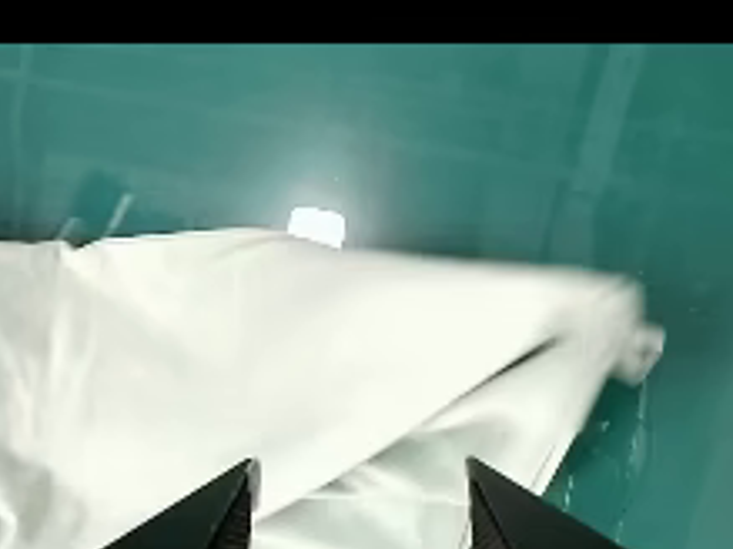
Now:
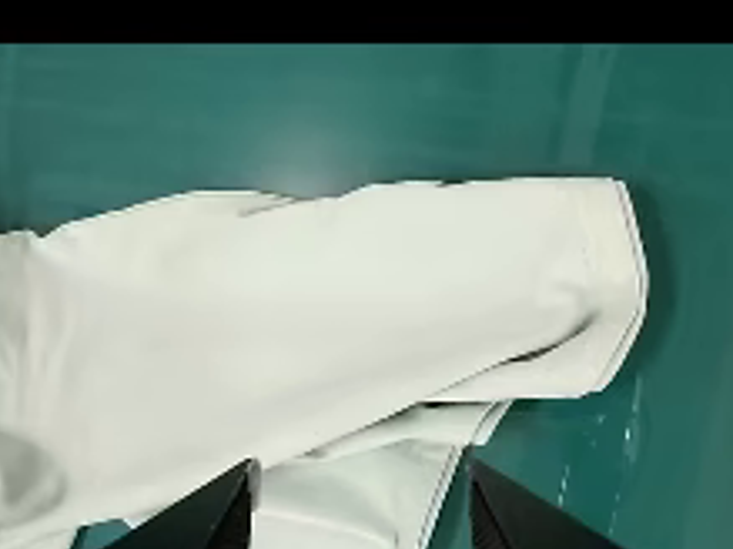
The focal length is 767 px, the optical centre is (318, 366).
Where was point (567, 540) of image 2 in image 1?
on the gripper
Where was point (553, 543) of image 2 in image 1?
on the gripper
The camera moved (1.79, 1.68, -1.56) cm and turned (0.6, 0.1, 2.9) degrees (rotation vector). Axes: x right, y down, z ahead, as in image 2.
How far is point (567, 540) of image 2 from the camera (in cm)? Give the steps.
Match in image 1: it moves with the camera, so can't triangulate
Estimated depth ≈ 12.2 cm
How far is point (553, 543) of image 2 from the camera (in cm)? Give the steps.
Match in image 1: it moves with the camera, so can't triangulate
Estimated depth ≈ 12.0 cm
